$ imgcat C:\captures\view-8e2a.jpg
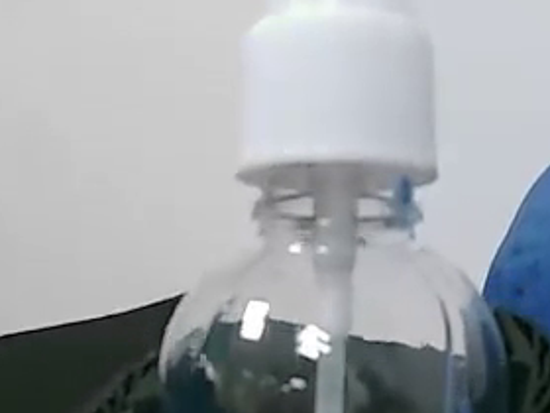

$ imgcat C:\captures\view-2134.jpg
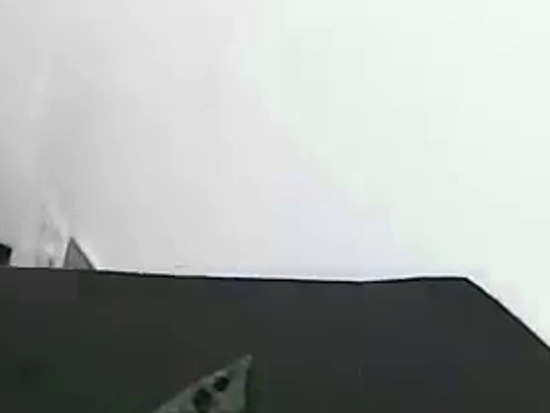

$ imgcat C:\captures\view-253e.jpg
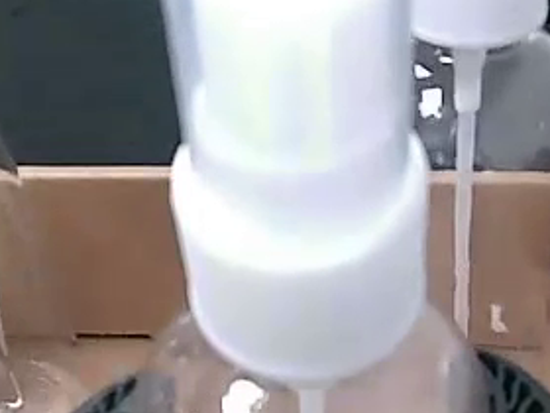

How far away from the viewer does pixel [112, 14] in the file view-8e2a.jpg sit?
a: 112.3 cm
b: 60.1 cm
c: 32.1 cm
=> b
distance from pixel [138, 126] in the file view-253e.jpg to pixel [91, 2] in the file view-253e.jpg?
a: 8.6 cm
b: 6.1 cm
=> a
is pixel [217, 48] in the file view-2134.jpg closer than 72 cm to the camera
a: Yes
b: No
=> b
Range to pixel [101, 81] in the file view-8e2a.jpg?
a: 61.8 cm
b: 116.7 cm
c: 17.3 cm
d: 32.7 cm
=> a
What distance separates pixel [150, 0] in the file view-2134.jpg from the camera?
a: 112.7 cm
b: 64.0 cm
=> a
